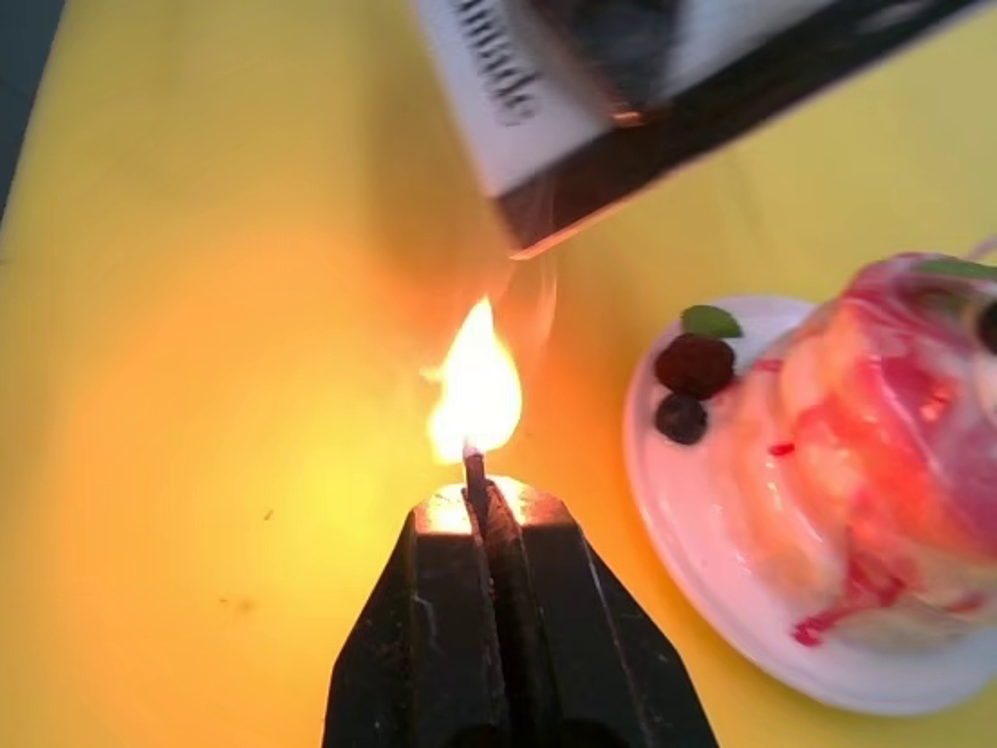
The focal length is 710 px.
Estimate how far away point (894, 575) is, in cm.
14.9
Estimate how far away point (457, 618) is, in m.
0.067
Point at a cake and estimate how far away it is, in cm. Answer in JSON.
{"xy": [855, 438], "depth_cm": 14.8}
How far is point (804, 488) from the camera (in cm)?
15.9
